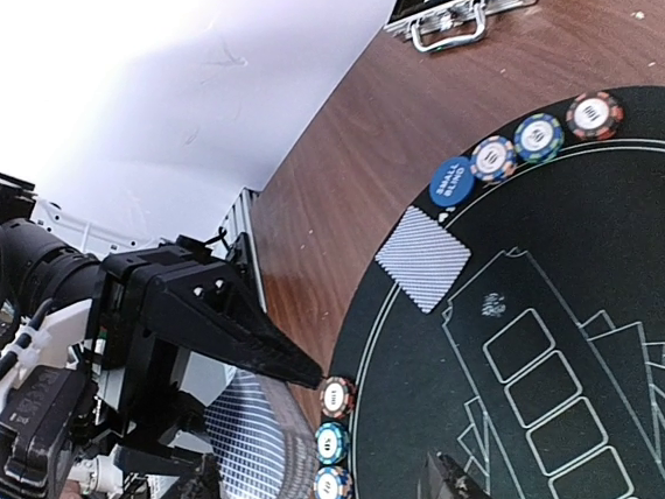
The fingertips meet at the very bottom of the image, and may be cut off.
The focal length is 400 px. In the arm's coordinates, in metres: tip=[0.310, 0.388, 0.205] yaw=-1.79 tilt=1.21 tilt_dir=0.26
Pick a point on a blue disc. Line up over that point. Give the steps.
Blue disc: pixel (453, 181)
Going straight down, the gripper lands at: (557, 457)
Gap right in the image ≈ -0.024 m
Gap up in the image ≈ 0.232 m
Image right, in the arm's axes = (cos(yaw), sin(yaw)) = (cos(-1.79), sin(-1.79)) = (-0.217, -0.976)
Image up, in the arm's axes = (-sin(yaw), cos(yaw)) = (0.976, -0.217)
Move = gap right × image right + gap up × image up = -0.024 × (-0.217, -0.976) + 0.232 × (0.976, -0.217) = (0.232, -0.027) m
Target = tip + move = (0.310, 0.388) + (0.232, -0.027) = (0.542, 0.361) m
Length of the move = √(0.232² + (-0.027)²) = 0.234 m
Lined up to begin with (within 0.02 m)? 0.234 ≥ 0.02, so no
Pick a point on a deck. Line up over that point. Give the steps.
Deck: pixel (259, 449)
Going straight down, the gripper lands at: (557, 457)
Gap right in the image ≈ -0.058 m
Gap up in the image ≈ 0.014 m
Image right, in the arm's axes = (cos(yaw), sin(yaw)) = (cos(-1.79), sin(-1.79)) = (-0.217, -0.976)
Image up, in the arm's axes = (-sin(yaw), cos(yaw)) = (0.976, -0.217)
Move = gap right × image right + gap up × image up = -0.058 × (-0.217, -0.976) + 0.014 × (0.976, -0.217) = (0.026, 0.054) m
Target = tip + move = (0.310, 0.388) + (0.026, 0.054) = (0.336, 0.442) m
Length of the move = √(0.026² + 0.054²) = 0.060 m
Lined up to begin with (within 0.02 m)? 0.060 ≥ 0.02, so no
